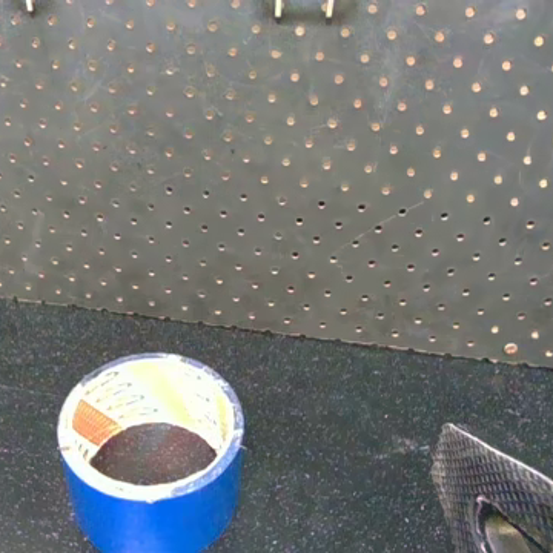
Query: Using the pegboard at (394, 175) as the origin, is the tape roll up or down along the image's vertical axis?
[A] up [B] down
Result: [B]
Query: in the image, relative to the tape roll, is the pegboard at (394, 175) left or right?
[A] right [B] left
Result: [A]
